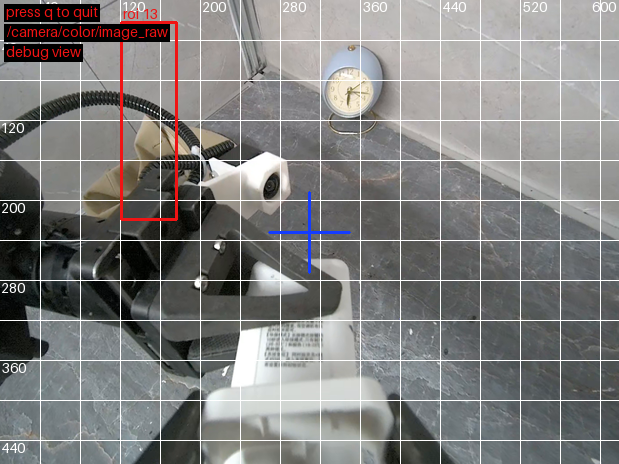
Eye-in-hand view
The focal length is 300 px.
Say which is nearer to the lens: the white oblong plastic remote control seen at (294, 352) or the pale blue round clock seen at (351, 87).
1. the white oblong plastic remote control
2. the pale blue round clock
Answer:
1.
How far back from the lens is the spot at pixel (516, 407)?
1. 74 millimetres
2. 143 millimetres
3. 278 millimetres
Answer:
3.
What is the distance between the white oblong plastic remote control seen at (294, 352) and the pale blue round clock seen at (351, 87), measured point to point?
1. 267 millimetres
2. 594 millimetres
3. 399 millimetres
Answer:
3.
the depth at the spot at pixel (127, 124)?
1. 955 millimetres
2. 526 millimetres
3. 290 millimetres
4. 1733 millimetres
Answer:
2.
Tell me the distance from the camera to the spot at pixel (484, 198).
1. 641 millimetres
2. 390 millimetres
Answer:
2.
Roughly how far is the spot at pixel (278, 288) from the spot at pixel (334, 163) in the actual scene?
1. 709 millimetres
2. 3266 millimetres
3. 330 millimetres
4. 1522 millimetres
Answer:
3.
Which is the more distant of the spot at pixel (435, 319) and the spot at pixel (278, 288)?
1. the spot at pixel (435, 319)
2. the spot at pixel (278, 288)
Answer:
1.
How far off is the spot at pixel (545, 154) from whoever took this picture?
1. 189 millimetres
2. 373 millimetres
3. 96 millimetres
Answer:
2.
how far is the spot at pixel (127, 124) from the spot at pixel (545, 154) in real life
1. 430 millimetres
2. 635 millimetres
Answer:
2.
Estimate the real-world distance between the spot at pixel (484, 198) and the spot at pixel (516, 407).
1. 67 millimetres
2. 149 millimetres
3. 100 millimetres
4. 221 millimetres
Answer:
4.
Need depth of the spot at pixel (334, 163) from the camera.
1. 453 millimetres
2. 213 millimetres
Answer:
1.
